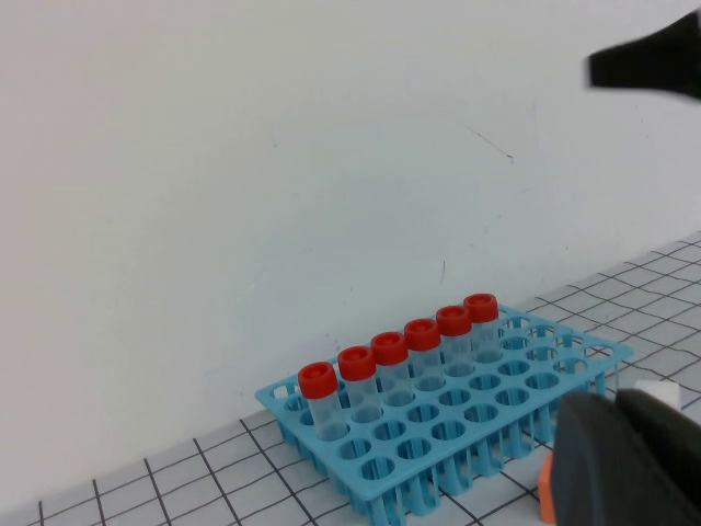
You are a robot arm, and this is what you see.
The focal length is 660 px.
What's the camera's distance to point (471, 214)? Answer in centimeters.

Roughly 75.8 cm.

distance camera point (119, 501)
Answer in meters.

About 0.596 m.

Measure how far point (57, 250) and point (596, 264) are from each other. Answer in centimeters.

Just about 63.7 cm.

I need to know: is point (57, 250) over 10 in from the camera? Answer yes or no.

yes

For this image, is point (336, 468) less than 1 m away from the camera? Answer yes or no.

yes

